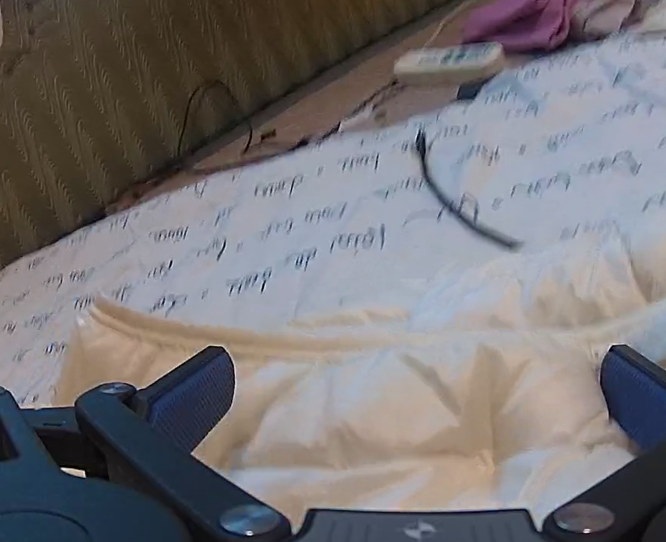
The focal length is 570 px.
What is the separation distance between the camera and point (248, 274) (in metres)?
0.39

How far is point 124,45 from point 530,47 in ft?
2.16

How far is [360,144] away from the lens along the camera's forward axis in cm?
50.9

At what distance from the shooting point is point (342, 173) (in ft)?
1.53

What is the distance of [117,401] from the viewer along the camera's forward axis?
0.10m

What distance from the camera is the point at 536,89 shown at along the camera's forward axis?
0.45 meters

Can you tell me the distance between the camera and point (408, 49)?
3.524 ft

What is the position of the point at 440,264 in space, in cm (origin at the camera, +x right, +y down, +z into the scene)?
(5.8, -0.4, 30.6)

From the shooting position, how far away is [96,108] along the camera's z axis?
2.850ft

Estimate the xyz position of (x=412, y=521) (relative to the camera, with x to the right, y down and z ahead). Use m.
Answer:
(0.009, 0.030, 0.064)

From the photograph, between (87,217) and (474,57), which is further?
(87,217)

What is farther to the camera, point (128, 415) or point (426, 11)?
point (426, 11)

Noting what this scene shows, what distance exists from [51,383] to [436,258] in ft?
0.96

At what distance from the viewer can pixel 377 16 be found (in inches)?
46.45

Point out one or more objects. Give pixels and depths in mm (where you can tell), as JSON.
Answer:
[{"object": "remote", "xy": [448, 63], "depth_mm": 746}, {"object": "script-printed quilt", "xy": [349, 197], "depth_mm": 432}, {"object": "cream padded garment", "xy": [425, 418]}]

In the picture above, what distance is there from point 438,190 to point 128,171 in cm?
69.5

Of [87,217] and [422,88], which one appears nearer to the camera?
[422,88]

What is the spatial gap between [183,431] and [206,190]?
1.528ft
